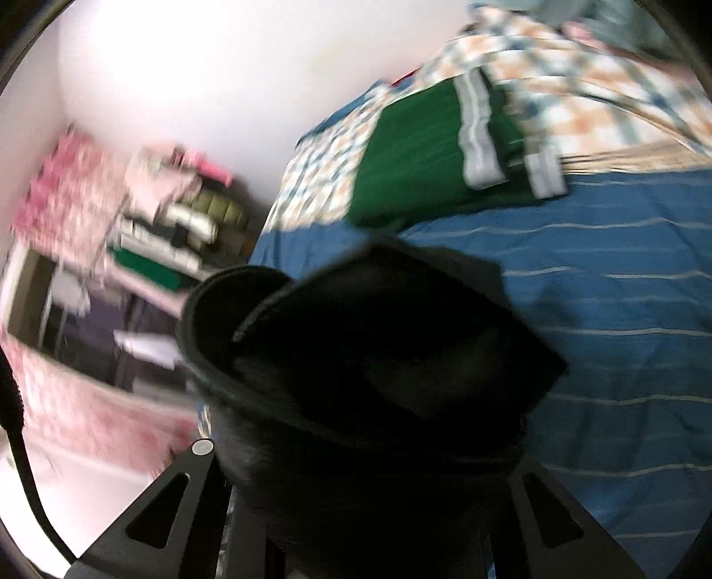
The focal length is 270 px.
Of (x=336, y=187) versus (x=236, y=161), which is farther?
(x=236, y=161)

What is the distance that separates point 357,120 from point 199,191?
4.177ft

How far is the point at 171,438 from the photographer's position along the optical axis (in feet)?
5.046

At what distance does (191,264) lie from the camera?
4.723 ft

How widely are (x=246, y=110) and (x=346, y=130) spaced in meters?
0.719

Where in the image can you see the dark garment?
(378, 356)

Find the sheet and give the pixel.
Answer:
(623, 312)

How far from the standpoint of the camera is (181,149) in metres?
1.356

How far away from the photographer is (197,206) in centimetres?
143.9

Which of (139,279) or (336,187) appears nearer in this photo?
(336,187)

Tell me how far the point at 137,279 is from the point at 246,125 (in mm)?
1127

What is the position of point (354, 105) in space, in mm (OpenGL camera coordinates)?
(-29, 688, -786)

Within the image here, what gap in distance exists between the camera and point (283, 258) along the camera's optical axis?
76.8 cm

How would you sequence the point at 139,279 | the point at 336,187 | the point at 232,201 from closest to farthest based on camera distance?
1. the point at 336,187
2. the point at 139,279
3. the point at 232,201

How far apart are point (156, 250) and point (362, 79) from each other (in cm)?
148.4

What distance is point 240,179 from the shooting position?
1.610 m

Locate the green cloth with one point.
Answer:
[414, 156]

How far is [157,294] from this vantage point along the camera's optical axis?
1360 mm

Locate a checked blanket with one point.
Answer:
[579, 98]

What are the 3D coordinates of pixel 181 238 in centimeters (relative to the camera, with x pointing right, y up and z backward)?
(-109.8, 38.1, -137.1)

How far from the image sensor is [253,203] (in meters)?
1.848
